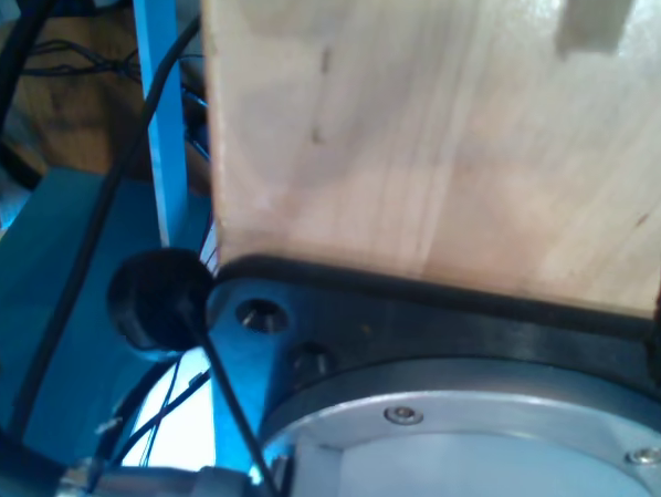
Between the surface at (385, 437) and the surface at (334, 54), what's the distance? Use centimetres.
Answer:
About 8.8 cm apart.
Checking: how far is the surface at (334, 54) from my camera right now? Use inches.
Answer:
4.0 in.
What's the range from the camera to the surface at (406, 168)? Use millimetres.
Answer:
I'd say 116 mm.
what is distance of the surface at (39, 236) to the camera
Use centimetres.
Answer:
About 107.5 cm from the camera.
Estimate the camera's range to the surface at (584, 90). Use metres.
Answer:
Somewhere near 0.101 m.
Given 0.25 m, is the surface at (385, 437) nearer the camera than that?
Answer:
yes
